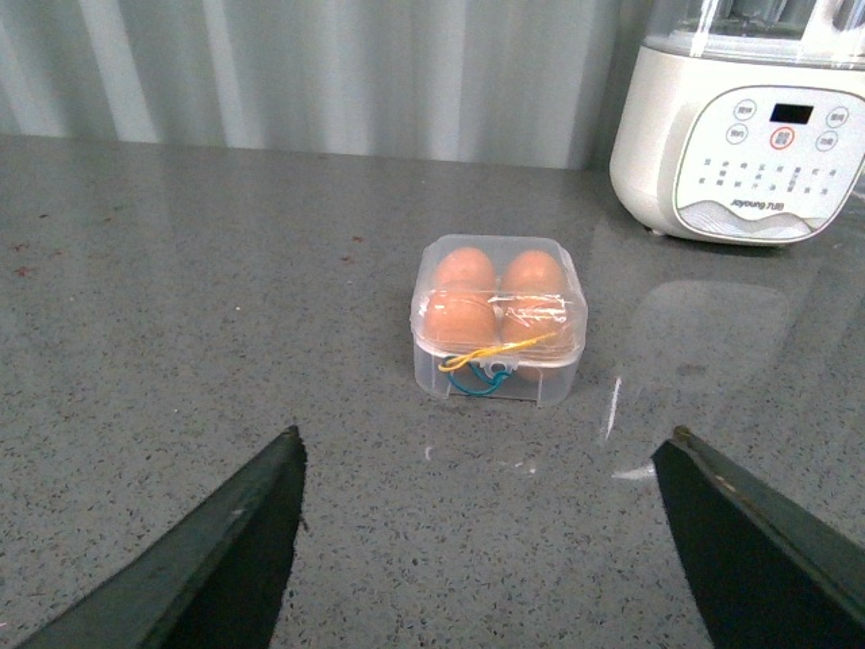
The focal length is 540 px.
Is the gripper's aim off the box at (500, 311) by no more than 4 centimetres? (Y/N)
=> N
How much farther forward along the approach axis is the egg at (466, 267) than the fingertips, in centimetres? Roughly is fine.
=> 24 centimetres
How far forward is the box at (500, 311), measured from the fingertips along where the gripper points, in centimetres? Roughly is fine.
=> 20 centimetres
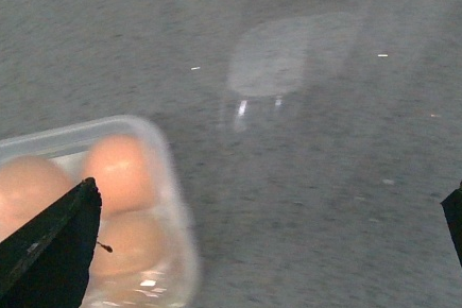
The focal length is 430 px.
How much farther forward along the approach axis is the egg at (28, 184) than the fingertips, in centimetres? Roughly is fine.
=> 7 centimetres
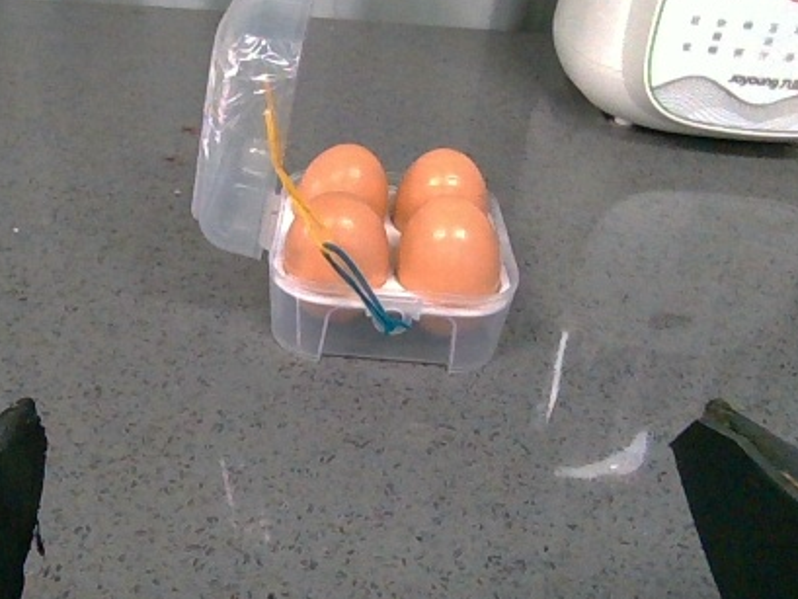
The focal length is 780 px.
How much farther forward along the approach axis is the egg at (441, 174) than the fingertips, in centimetres? Roughly is fine.
=> 23 centimetres
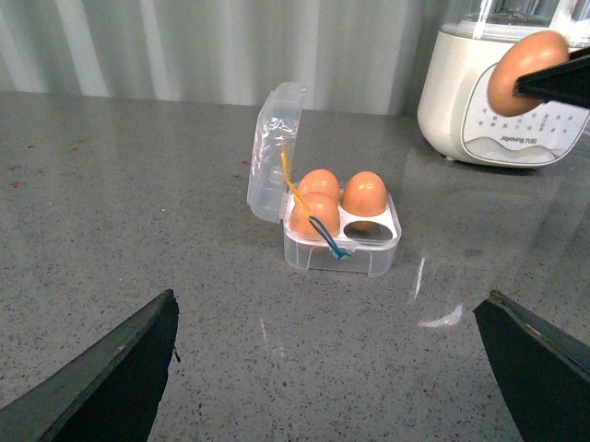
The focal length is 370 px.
How much farther forward along the approach axis is the box at (371, 248) than the fingertips, in centimetres? Roughly is fine.
=> 17 centimetres
